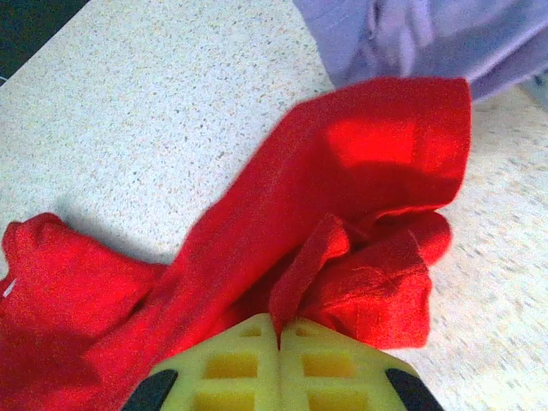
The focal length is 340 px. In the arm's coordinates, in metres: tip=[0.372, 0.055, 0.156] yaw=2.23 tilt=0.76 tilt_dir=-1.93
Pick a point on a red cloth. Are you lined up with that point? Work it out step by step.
Red cloth: at (79, 331)
Going straight down, the gripper lands at: (378, 293)
Error right in the image ≈ -0.288 m
Error up in the image ≈ -0.044 m
Image right, in the arm's axes = (cos(yaw), sin(yaw)) = (cos(2.23), sin(2.23)) = (-0.612, 0.790)
Image up, in the arm's axes = (-sin(yaw), cos(yaw)) = (-0.790, -0.612)
Move = error right × image right + error up × image up = -0.288 × (-0.612, 0.790) + (-0.044) × (-0.790, -0.612) = (0.211, -0.201) m
Target = tip + move = (0.372, 0.055) + (0.211, -0.201) = (0.583, -0.146) m
Distance to move = √(0.211² + (-0.201)²) = 0.291 m
Lined up (within 0.02 m)? 0.291 ≥ 0.02, so no
